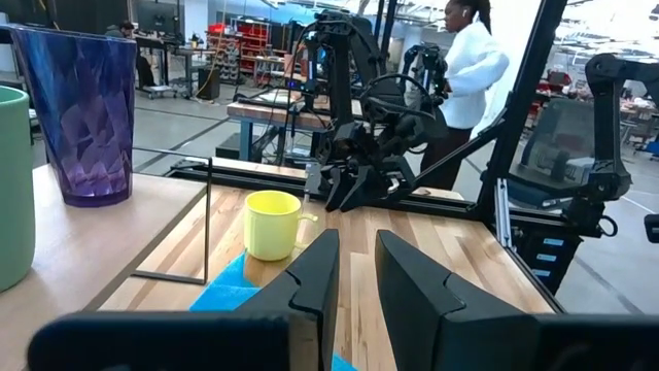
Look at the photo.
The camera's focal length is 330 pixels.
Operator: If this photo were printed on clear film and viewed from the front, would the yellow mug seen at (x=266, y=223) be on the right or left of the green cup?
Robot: right
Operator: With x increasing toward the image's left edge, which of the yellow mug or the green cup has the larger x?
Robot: the green cup
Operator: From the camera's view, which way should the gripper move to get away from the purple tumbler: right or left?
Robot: right
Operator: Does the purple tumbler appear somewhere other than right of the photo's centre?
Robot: yes
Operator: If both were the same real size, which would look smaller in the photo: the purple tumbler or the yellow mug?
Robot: the yellow mug
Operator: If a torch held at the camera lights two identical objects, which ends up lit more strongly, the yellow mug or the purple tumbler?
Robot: the purple tumbler
